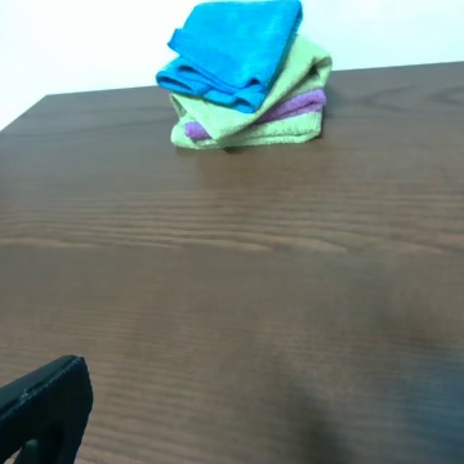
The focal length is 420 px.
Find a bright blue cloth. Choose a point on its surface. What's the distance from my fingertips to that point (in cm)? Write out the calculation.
Where the fingertips would meet: pixel (275, 381), depth: about 9.5 cm
Bright blue cloth: pixel (231, 43), depth: about 42.9 cm
Ahead = object depth - fingertip depth = 42.9 - 9.5 = 33.4 cm
Right of the fingertips: about -4.9 cm
Down from the fingertips: about -22.9 cm
Distance = sqrt(ahead^2 + right^2 + down^2) = sqrt(33.4^2 + (-4.9)^2 + (-22.9)^2) = 40.8 cm
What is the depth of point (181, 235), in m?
0.367
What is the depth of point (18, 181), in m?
0.485
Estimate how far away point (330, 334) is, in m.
0.270
